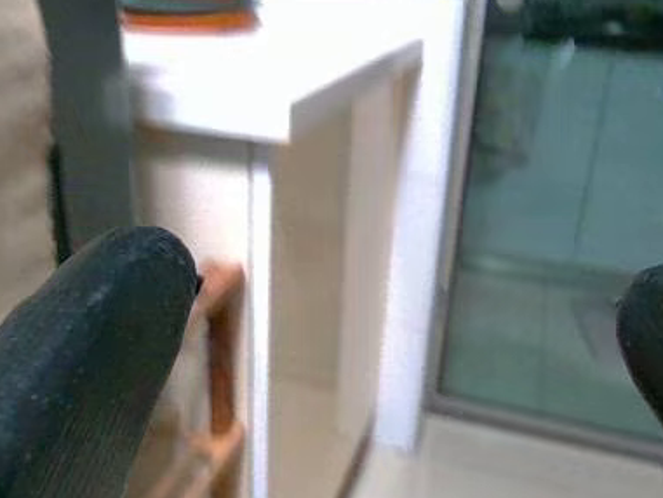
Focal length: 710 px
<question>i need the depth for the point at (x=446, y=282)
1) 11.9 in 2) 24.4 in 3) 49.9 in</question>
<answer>3)</answer>
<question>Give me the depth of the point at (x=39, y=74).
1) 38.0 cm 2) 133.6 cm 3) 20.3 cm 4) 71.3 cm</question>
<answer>1)</answer>
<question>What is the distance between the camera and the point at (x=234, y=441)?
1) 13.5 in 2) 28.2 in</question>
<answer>2)</answer>
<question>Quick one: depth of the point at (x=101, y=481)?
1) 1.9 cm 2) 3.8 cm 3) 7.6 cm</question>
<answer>3)</answer>
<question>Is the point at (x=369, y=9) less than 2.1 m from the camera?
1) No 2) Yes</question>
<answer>2)</answer>
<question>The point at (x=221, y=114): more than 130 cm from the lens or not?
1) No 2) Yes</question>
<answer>1)</answer>
